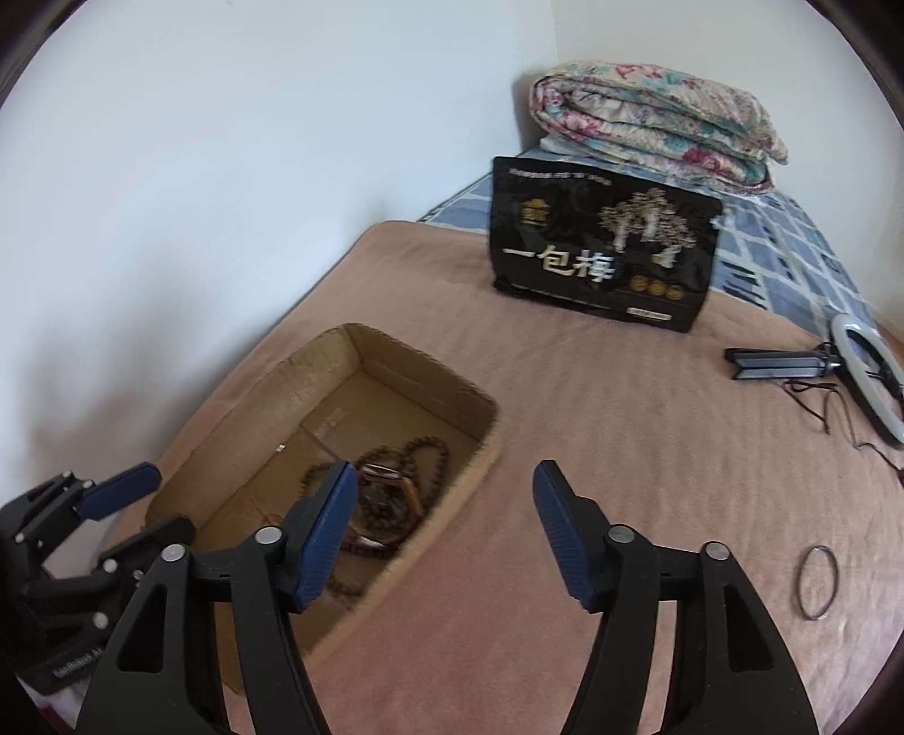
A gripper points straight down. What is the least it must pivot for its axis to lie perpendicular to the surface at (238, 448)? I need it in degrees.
Approximately 78 degrees
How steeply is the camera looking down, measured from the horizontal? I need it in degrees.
Approximately 48 degrees
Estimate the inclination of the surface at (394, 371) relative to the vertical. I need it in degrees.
Approximately 12 degrees
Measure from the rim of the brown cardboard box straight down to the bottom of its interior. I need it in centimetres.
Approximately 5.3 cm
